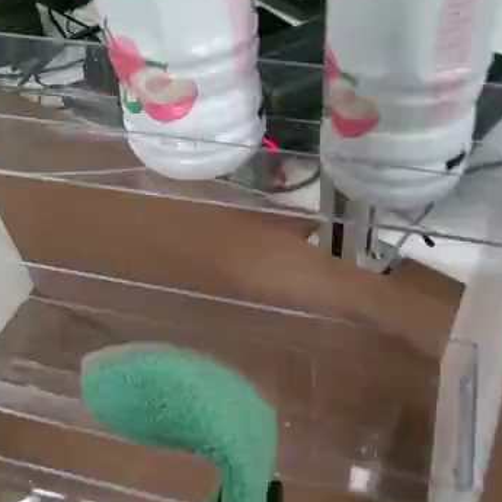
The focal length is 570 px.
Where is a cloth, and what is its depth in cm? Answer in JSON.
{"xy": [195, 422], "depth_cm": 14.2}
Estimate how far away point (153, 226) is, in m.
0.52
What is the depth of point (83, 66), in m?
0.30
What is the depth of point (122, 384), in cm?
14.6
